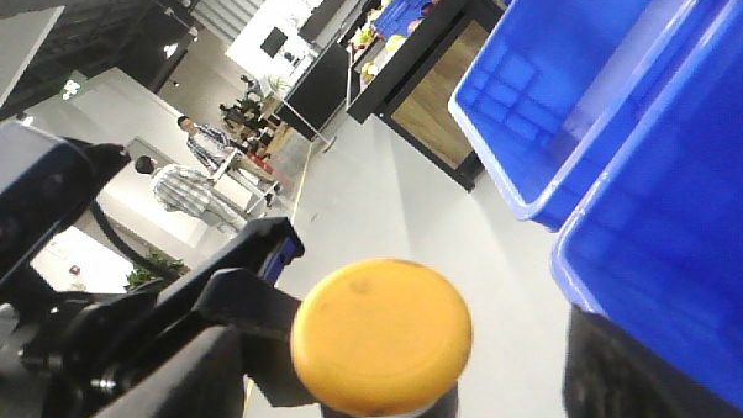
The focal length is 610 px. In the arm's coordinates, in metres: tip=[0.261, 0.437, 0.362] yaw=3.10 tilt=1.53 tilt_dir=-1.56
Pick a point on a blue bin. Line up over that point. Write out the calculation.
Blue bin: at (673, 248)
Going straight down, the gripper lands at: (406, 364)
Gap right in the picture ~ 0.033 m
Gap up in the picture ~ 0.268 m
Picture right, in the arm's axes = (cos(yaw), sin(yaw)) = (cos(3.10), sin(3.10)) = (-0.999, 0.042)
Picture up, in the arm's axes = (-sin(yaw), cos(yaw)) = (-0.042, -0.999)
Move = gap right * picture right + gap up * picture up = 0.033 * (-0.999, 0.042) + 0.268 * (-0.042, -0.999) = (-0.044, -0.266) m
Target = tip + move = (0.261, 0.437) + (-0.044, -0.266) = (0.217, 0.171) m
Length of the move = sqrt((-0.044)**2 + (-0.266)**2) = 0.270 m
Lined up before the move (within 0.02 m)? 0.270 >= 0.02, so no
